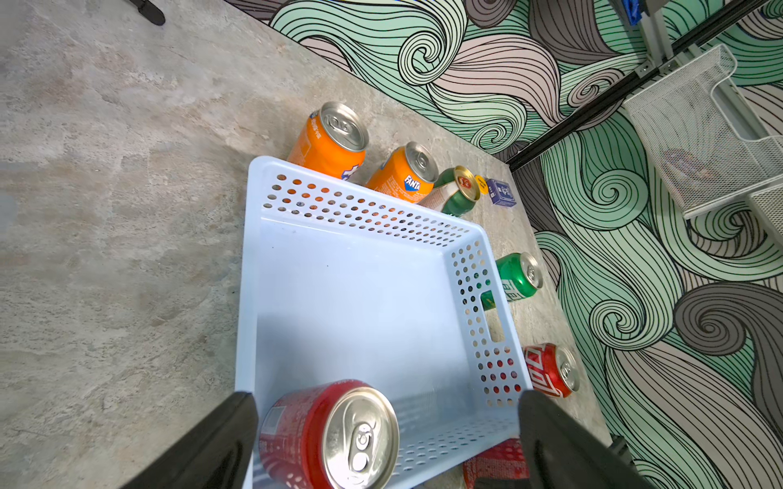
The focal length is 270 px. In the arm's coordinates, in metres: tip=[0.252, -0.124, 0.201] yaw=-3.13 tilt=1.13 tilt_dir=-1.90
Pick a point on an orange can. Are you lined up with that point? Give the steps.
Orange can: at (330, 148)
Spot straight below the gripper: (252, 419)
Gap right in the picture ≈ -0.005 m, after correcting for the viewing angle (in raw pixels, the point is right of the landing spot)
Gap up in the picture ≈ 0.204 m
Picture right, in the arm's axes = (cos(yaw), sin(yaw)) = (cos(-3.13), sin(-3.13)) = (-1.000, -0.012)
Picture up, in the arm's axes = (-sin(yaw), cos(yaw)) = (0.012, -1.000)
Move = gap right × picture right + gap up × picture up = -0.005 × (-1.000, -0.012) + 0.204 × (0.012, -1.000) = (0.007, -0.204) m
New position = tip + move = (0.252, -0.124) + (0.007, -0.204) = (0.259, -0.328) m
Distance to move = √(0.007² + (-0.204)²) = 0.204 m
Lined up (within 0.02 m)? 0.204 ≥ 0.02, so no
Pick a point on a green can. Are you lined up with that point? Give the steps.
Green can: at (520, 270)
Spot straight below the gripper: (252, 419)
Gap right in the picture ≈ 0.293 m
Gap up in the picture ≈ 0.173 m
Picture right, in the arm's axes = (cos(yaw), sin(yaw)) = (cos(-3.13), sin(-3.13)) = (-1.000, -0.012)
Picture up, in the arm's axes = (-sin(yaw), cos(yaw)) = (0.012, -1.000)
Move = gap right × picture right + gap up × picture up = 0.293 × (-1.000, -0.012) + 0.173 × (0.012, -1.000) = (-0.291, -0.177) m
New position = tip + move = (0.252, -0.124) + (-0.291, -0.177) = (-0.039, -0.301) m
Distance to move = √((-0.291)² + (-0.177)²) = 0.341 m
Lined up (within 0.02 m)? 0.341 ≥ 0.02, so no
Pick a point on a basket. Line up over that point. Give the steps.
Basket: at (368, 274)
Spot straight below the gripper: (252, 419)
Gap right in the picture ≈ 0.104 m
Gap up in the picture ≈ 0.155 m
Picture right, in the arm's axes = (cos(yaw), sin(yaw)) = (cos(-3.13), sin(-3.13)) = (-1.000, -0.012)
Picture up, in the arm's axes = (-sin(yaw), cos(yaw)) = (0.012, -1.000)
Move = gap right × picture right + gap up × picture up = 0.104 × (-1.000, -0.012) + 0.155 × (0.012, -1.000) = (-0.102, -0.156) m
New position = tip + move = (0.252, -0.124) + (-0.102, -0.156) = (0.150, -0.280) m
Distance to move = √((-0.102)² + (-0.156)²) = 0.186 m
Already lined up (within 0.02 m)? 0.186 ≥ 0.02, so no
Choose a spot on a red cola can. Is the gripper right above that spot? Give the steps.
Red cola can: at (550, 360)
Spot straight below the gripper: (252, 419)
Gap right in the picture ≈ 0.323 m
Gap up in the picture ≈ 0.063 m
Picture right, in the arm's axes = (cos(yaw), sin(yaw)) = (cos(-3.13), sin(-3.13)) = (-1.000, -0.012)
Picture up, in the arm's axes = (-sin(yaw), cos(yaw)) = (0.012, -1.000)
Move = gap right × picture right + gap up × picture up = 0.323 × (-1.000, -0.012) + 0.063 × (0.012, -1.000) = (-0.322, -0.067) m
New position = tip + move = (0.252, -0.124) + (-0.322, -0.067) = (-0.070, -0.191) m
Distance to move = √((-0.322)² + (-0.067)²) = 0.329 m
Lined up (within 0.02 m)? 0.329 ≥ 0.02, so no
